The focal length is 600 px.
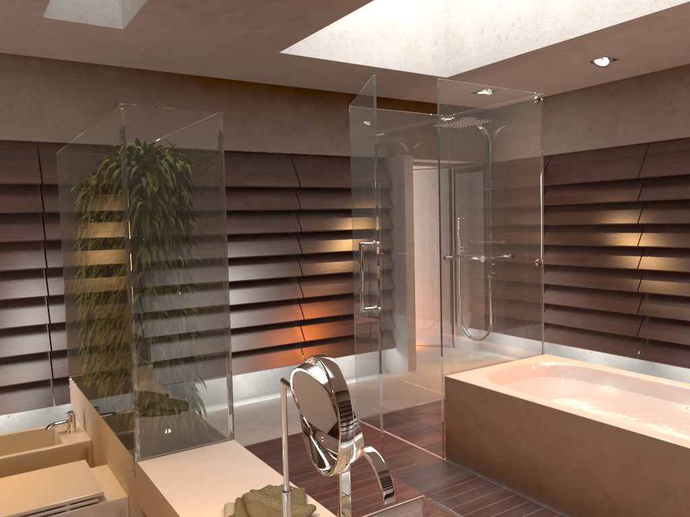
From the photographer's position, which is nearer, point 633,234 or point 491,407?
point 491,407

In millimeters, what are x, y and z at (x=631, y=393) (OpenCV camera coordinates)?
(1590, 749, 3313)

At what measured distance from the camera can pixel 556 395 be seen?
3310 millimetres

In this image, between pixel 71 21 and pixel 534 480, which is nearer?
pixel 534 480

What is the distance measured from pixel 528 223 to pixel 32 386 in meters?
3.49

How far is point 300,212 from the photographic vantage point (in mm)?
5178

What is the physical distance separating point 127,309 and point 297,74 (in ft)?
9.38

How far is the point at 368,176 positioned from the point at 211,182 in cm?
150

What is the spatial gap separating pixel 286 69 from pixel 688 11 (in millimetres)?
2504

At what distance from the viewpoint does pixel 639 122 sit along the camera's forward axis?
4967 millimetres

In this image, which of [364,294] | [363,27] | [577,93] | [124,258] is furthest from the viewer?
[577,93]

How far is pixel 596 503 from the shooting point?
2.66m

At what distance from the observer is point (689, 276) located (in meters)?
4.70

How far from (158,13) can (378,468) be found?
276cm

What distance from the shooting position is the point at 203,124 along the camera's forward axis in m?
2.10

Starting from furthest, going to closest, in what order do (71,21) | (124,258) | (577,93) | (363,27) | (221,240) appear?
(577,93)
(363,27)
(71,21)
(221,240)
(124,258)

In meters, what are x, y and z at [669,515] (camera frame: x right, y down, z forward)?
(1.30, 1.03, 2.39)

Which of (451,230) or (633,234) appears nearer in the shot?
(451,230)

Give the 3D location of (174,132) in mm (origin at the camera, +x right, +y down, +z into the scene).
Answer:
(-584, -431, 2049)

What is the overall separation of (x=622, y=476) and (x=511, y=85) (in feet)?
11.1

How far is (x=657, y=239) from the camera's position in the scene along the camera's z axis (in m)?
4.84

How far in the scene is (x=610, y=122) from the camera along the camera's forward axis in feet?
17.0

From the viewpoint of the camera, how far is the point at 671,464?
237cm
